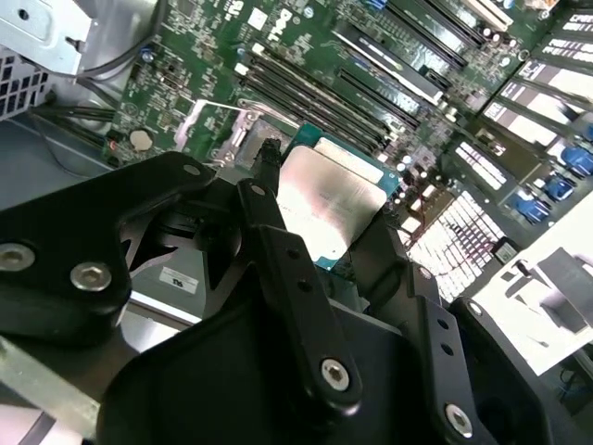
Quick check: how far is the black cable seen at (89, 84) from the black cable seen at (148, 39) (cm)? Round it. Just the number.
9
